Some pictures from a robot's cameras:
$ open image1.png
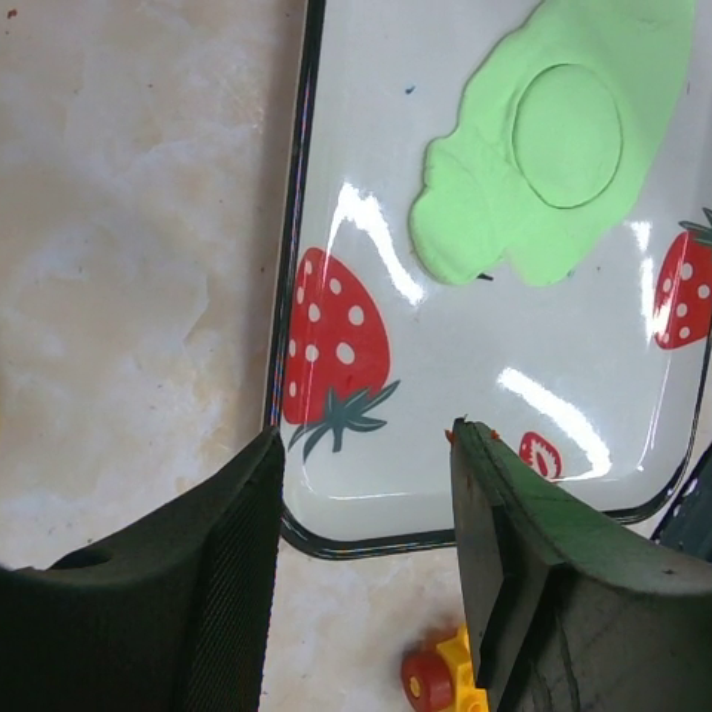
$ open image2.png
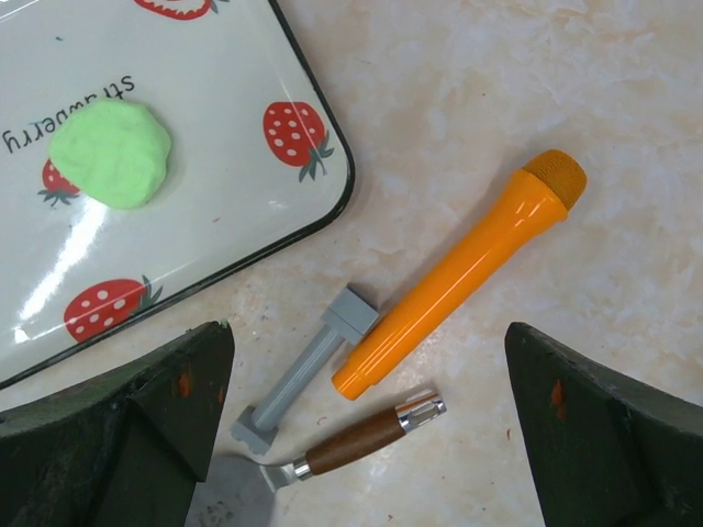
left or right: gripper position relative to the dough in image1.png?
Left.
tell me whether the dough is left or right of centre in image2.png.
Left.
